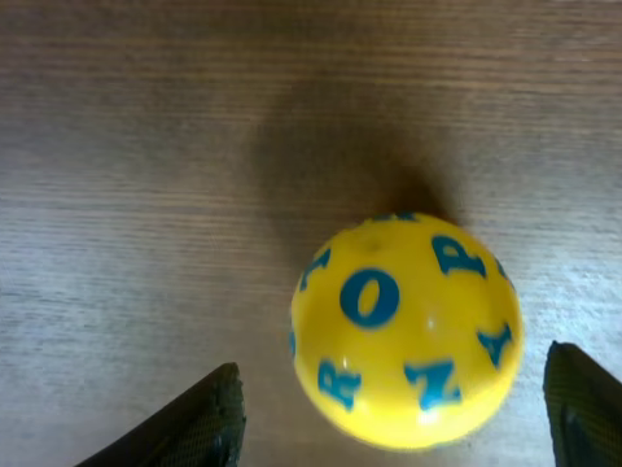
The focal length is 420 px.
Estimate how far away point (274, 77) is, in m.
0.131
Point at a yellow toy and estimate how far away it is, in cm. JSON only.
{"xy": [407, 335], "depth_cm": 9.0}
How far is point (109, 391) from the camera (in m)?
0.182
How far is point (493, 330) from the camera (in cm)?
9.5
